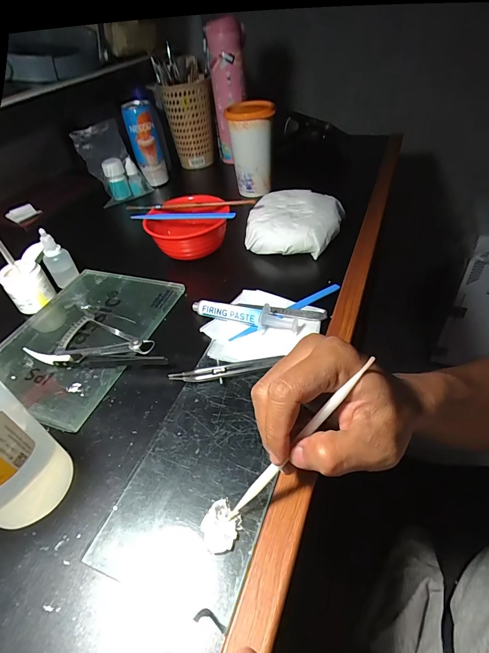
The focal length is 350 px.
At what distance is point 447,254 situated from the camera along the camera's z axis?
1.089 metres

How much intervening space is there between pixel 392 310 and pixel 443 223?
32.4cm

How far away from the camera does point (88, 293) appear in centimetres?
42.7

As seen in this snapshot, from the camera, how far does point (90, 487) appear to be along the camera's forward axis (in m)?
0.261

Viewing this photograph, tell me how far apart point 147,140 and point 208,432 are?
544 millimetres

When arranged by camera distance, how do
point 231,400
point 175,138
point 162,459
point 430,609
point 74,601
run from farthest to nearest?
point 175,138 → point 430,609 → point 231,400 → point 162,459 → point 74,601

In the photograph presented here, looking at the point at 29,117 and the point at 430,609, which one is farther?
the point at 29,117

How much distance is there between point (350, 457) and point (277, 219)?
323mm

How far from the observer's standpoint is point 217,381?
31.1 centimetres

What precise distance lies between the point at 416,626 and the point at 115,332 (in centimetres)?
40.0

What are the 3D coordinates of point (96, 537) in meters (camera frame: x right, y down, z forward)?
(-0.097, 0.139, 0.232)

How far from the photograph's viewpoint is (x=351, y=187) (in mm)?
918

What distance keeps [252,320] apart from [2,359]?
25.9 cm

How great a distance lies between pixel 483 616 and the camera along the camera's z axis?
0.280 m

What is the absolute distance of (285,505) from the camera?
0.766 feet

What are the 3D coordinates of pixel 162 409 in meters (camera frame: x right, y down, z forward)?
(-0.071, 0.071, 0.303)

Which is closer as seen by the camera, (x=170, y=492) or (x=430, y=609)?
(x=170, y=492)

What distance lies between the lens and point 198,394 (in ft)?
1.002

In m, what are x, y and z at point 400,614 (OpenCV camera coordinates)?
(0.149, 0.274, 0.336)

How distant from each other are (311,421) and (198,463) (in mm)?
98

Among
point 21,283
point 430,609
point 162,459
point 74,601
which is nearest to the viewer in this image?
point 74,601

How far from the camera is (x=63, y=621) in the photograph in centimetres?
20.4
